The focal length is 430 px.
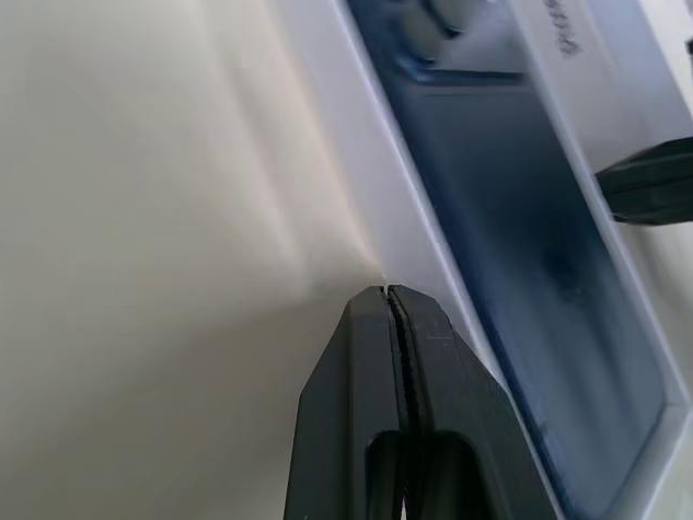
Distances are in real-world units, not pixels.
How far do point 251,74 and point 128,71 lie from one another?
1.05 inches

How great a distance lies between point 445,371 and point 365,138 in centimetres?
5.5

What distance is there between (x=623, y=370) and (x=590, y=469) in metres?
0.038

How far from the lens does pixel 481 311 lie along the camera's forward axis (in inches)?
3.76

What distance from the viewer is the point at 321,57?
0.098 meters

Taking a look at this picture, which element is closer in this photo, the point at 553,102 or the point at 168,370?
the point at 168,370

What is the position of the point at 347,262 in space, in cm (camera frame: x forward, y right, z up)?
(9.7, 0.0, 0.0)

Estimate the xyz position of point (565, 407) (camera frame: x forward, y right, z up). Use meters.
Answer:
(0.102, 0.052, -0.035)

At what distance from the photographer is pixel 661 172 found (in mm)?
160

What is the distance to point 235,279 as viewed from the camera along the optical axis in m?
0.085

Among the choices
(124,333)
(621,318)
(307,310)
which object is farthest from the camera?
(621,318)

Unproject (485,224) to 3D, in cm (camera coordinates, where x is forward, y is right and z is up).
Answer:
(10.4, 3.3, 0.8)

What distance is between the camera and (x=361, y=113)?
0.095 m

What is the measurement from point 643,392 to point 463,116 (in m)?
0.099

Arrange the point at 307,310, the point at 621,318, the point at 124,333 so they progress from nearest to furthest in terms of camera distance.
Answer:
the point at 124,333 < the point at 307,310 < the point at 621,318

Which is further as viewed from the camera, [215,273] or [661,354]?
[661,354]

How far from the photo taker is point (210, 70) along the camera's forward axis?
0.092 m

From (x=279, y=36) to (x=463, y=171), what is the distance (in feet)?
0.180

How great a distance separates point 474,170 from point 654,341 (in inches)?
3.78

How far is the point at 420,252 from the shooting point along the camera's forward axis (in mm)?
94

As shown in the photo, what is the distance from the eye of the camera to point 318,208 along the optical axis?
97 millimetres

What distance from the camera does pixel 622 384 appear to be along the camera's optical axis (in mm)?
121

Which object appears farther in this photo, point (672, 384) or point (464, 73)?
point (672, 384)
